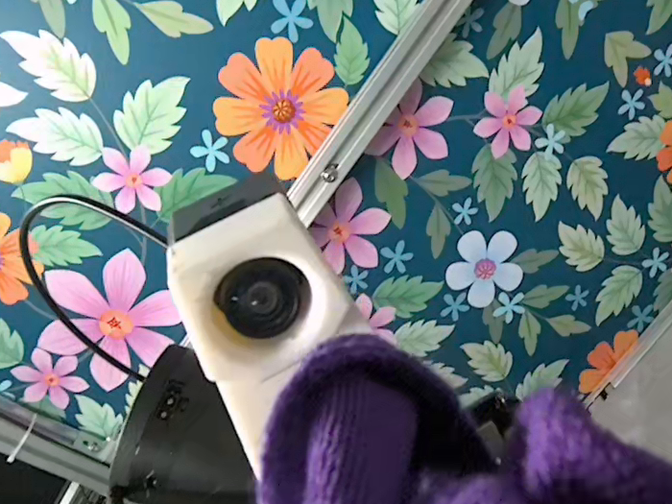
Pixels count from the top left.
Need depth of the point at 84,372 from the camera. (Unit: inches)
Approximately 27.6 inches.
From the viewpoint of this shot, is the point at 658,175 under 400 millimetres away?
No.
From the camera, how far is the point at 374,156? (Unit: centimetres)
Approximately 63.9 centimetres.
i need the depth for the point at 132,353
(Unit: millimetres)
Approximately 694 millimetres.
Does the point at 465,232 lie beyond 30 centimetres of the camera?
Yes.
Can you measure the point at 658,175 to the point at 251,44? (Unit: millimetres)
Approximately 433 millimetres.
